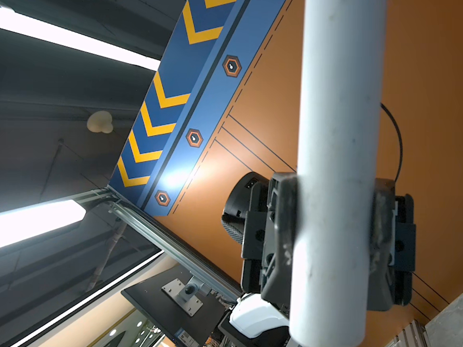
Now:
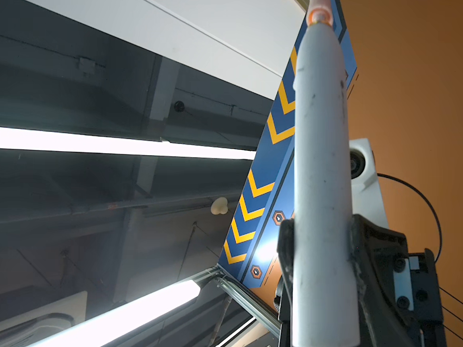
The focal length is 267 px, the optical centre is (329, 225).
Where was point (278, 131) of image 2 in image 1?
[198, 28]
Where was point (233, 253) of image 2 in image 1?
[131, 174]
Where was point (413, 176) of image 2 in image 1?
hidden
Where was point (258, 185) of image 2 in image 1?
[167, 94]
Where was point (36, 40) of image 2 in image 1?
out of view
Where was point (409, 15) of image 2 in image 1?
out of view
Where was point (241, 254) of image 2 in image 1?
[143, 175]
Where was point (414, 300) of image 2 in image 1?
moved
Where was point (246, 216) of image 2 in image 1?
[150, 131]
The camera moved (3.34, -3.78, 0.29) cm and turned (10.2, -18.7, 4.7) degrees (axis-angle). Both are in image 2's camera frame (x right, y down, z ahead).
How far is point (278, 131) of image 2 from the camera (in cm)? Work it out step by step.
Same point in image 1: (198, 28)
Lens distortion: small, but non-square pixels can throw off triangulation
Depth by eye ≈ 73.1 cm
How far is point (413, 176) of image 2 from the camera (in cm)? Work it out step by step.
Same point in image 1: hidden, so can't triangulate
Depth by eye ≈ 63.6 cm
